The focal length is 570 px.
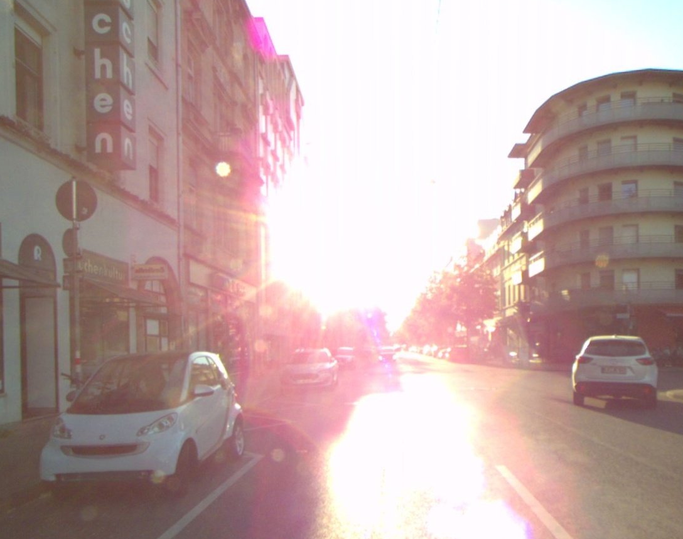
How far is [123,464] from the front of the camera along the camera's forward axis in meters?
5.75

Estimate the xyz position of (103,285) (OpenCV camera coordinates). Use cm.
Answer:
(-533, 45, 1348)

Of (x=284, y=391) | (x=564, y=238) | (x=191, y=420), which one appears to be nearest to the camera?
(x=191, y=420)

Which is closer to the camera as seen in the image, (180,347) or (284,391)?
(180,347)

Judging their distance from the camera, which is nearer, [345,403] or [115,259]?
[115,259]

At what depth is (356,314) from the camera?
78307mm

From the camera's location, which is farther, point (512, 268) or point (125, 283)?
point (512, 268)

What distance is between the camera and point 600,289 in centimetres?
3494

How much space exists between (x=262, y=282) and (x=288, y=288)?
708cm

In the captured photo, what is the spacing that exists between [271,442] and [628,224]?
108 feet

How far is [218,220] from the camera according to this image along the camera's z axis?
22.7 metres

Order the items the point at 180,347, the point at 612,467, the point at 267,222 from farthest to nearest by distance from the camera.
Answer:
the point at 267,222, the point at 180,347, the point at 612,467

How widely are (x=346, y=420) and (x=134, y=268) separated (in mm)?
6895

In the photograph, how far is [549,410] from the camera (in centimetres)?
1280

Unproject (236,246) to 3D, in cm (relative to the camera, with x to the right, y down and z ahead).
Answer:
(-432, -82, 2514)

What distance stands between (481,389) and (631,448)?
33.4ft

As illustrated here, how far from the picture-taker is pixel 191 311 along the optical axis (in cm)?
1905

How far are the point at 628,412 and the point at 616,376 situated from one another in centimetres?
113

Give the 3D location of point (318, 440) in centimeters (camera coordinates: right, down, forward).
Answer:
(-38, 304, 982)

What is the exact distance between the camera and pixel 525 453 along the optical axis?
7.88m

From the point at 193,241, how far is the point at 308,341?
25880 mm

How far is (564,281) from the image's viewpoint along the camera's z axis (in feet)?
129

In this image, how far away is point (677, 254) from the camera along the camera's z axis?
111ft
